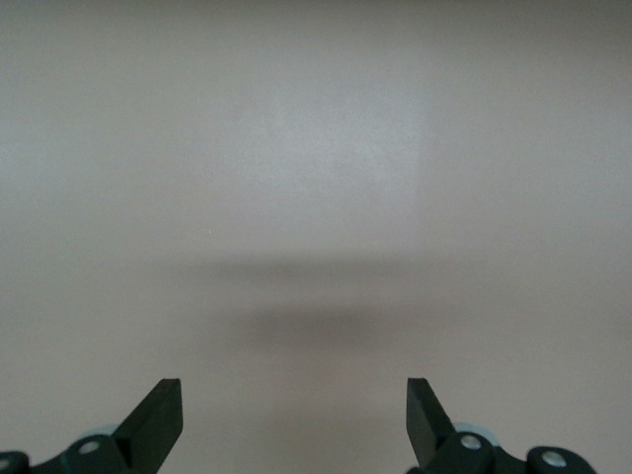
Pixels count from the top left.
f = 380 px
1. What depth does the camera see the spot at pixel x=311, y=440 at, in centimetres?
Somewhere near 53.5cm.
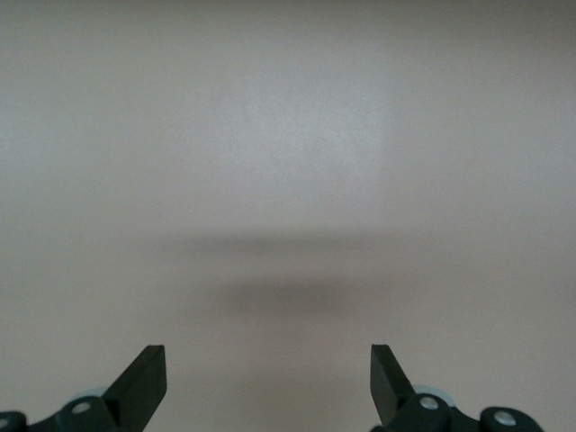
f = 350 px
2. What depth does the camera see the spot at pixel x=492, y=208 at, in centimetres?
Somewhere near 49.8cm.
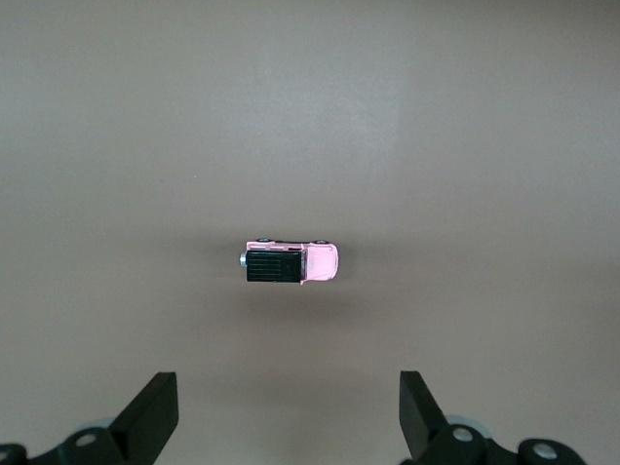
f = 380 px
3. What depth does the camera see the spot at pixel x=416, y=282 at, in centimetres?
Somewhere near 54.5cm.
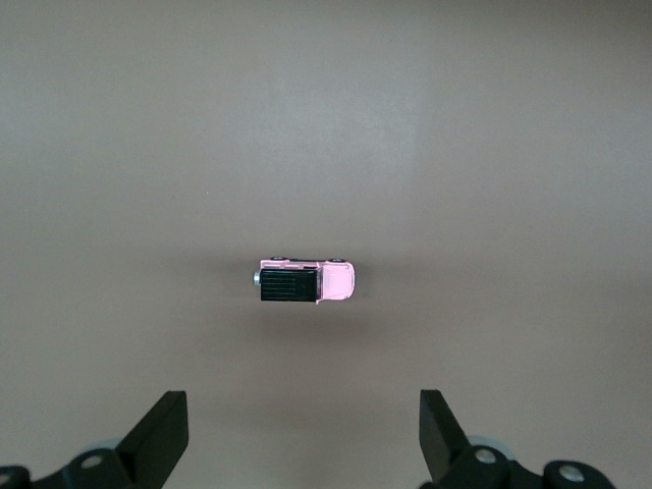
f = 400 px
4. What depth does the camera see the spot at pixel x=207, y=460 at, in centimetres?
Somewhere near 59.0cm.
